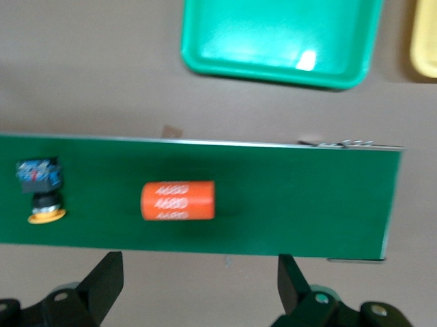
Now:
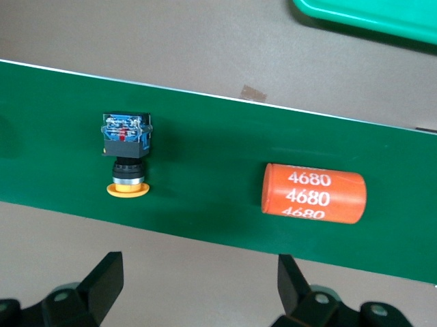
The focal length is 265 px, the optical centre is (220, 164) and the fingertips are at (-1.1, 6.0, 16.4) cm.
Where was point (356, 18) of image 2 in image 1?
[232, 71]
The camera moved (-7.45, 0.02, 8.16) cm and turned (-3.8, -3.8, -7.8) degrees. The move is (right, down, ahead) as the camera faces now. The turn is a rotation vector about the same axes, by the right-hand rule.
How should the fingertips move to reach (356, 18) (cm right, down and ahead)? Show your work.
In image 1: (232, 71)
Lens distortion: small
With the camera's turn undone = (232, 71) rotated by (3.8, 3.8, 7.8) degrees = (264, 54)
Disparity in x = 264 - 356 = -92 px
Pixels from centre = 264 - 220 = 44 px
Depth = (focal length × move right - pixels from centre × move ahead) / disparity = (265 × (-7.45) - 44 × 8.16) / (-92) = (-1974.25 - 359.04) / (-92) = -2333.29 / (-92) = 25.4 cm
Right of the camera ≈ 13.2 cm
Down from the camera ≈ -14.2 cm
From the fingertips = (right, down, depth) - fingertips = (13.2, -14.2, 25.4) - (-1.1, 6.0, 16.4) = (14.3, -20.2, 9.0) cm
Between the fingers? no
